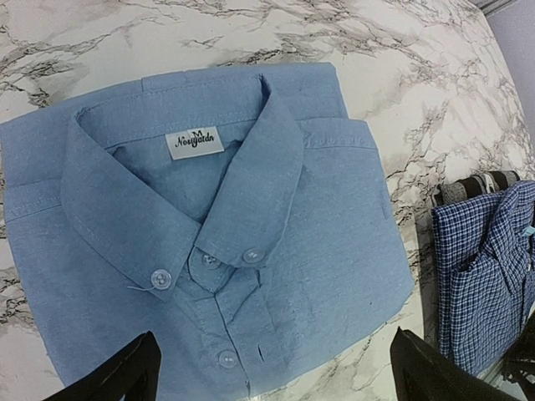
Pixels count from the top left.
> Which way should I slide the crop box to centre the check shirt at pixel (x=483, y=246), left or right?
Right
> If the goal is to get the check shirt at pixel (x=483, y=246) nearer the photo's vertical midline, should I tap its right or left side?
Right
